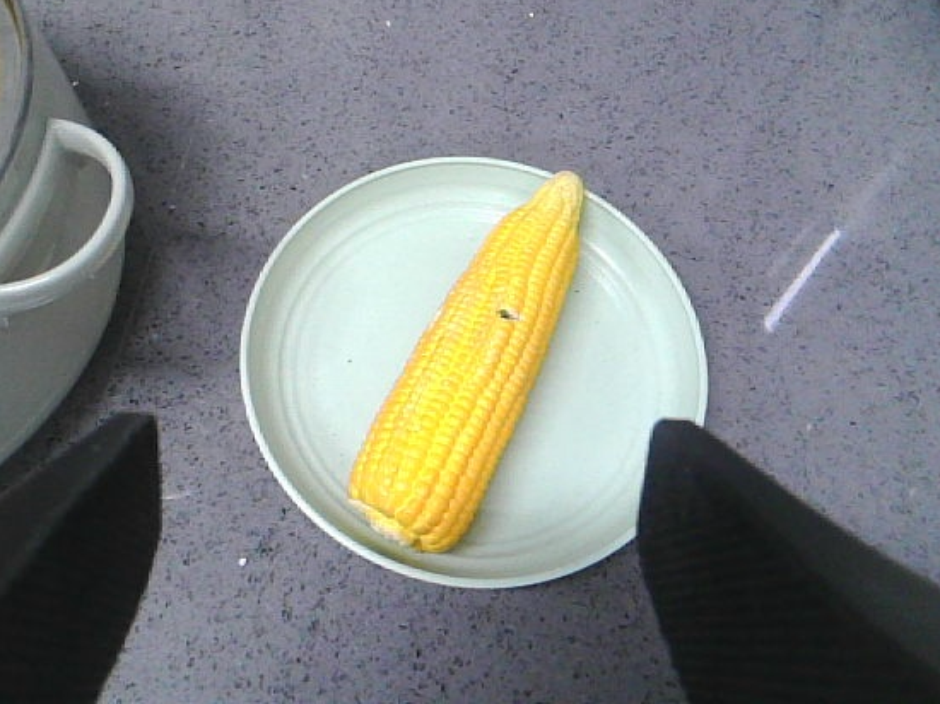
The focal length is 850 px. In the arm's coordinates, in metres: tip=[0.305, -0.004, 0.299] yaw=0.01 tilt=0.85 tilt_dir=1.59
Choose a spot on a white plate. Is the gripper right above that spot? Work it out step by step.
White plate: pixel (352, 284)
Spot straight below the gripper: (398, 624)
Offset right in the image ≈ -0.024 m
Offset up in the image ≈ 0.143 m
Image right, in the arm's axes = (cos(yaw), sin(yaw)) = (cos(0.01), sin(0.01)) = (1.000, 0.010)
Image up, in the arm's axes = (-sin(yaw), cos(yaw)) = (-0.010, 1.000)
Move = offset right × image right + offset up × image up = -0.024 × (1.000, 0.010) + 0.143 × (-0.010, 1.000) = (-0.025, 0.143) m
Goal = tip + move = (0.305, -0.004) + (-0.025, 0.143) = (0.280, 0.139) m
Length of the move = √((-0.025)² + 0.143²) = 0.145 m
Lined up (within 0.02 m)? 0.145 ≥ 0.02, so no
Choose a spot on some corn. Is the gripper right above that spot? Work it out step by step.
Corn: pixel (445, 422)
Spot straight below the gripper: (398, 624)
Offset right in the image ≈ 0.017 m
Offset up in the image ≈ 0.065 m
Image right, in the arm's axes = (cos(yaw), sin(yaw)) = (cos(0.01), sin(0.01)) = (1.000, 0.010)
Image up, in the arm's axes = (-sin(yaw), cos(yaw)) = (-0.010, 1.000)
Move = offset right × image right + offset up × image up = 0.017 × (1.000, 0.010) + 0.065 × (-0.010, 1.000) = (0.016, 0.065) m
Goal = tip + move = (0.305, -0.004) + (0.016, 0.065) = (0.321, 0.061) m
Length of the move = √(0.016² + 0.065²) = 0.067 m
Lined up (within 0.02 m)? 0.067 ≥ 0.02, so no
